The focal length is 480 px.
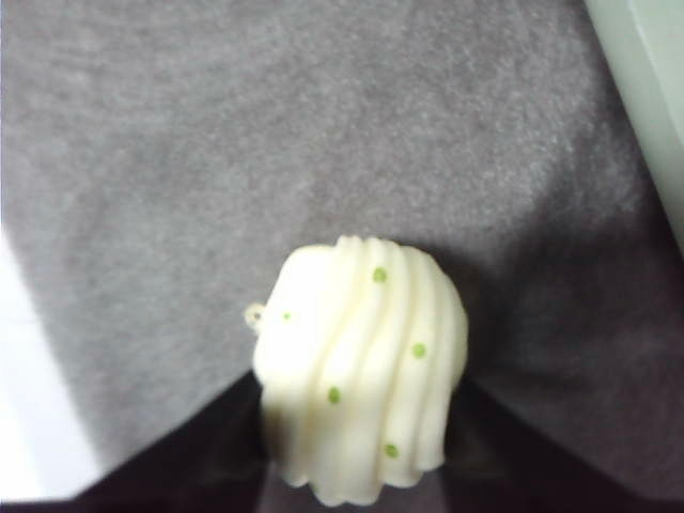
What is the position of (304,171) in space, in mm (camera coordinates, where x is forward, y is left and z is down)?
(123, 12, -21)

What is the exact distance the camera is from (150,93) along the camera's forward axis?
12.3 cm

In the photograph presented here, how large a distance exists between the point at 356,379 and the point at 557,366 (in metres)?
0.06

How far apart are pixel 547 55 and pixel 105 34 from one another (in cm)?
11.1

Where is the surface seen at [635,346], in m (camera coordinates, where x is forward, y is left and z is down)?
(0.121, -0.071, 0.023)

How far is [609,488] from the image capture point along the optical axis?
6.8cm

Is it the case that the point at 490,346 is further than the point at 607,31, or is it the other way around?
the point at 490,346

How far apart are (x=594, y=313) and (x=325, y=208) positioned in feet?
0.24

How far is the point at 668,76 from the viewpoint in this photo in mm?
86

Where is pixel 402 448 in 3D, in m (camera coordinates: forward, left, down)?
(0.090, -0.010, 0.036)

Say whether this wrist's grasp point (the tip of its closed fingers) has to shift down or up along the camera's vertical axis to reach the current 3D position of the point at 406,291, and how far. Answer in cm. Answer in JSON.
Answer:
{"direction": "up", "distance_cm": 2.2}

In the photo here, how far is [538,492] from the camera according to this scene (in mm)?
67

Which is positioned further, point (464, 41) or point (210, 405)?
point (464, 41)

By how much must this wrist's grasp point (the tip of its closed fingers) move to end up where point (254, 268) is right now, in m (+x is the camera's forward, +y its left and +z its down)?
(0.000, 0.026, -0.026)

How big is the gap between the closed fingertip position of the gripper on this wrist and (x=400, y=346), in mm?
33

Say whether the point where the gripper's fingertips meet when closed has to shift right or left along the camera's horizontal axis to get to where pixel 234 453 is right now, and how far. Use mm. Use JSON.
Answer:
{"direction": "left", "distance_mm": 22}

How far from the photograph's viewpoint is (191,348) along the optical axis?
0.12 m

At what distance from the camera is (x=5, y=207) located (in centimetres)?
12.5

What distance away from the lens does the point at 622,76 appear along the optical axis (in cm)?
9.6

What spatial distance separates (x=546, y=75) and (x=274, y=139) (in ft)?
0.23

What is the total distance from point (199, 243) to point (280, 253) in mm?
21

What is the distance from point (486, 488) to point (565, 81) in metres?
0.10

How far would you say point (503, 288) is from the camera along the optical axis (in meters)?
0.12

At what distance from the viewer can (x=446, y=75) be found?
0.12m
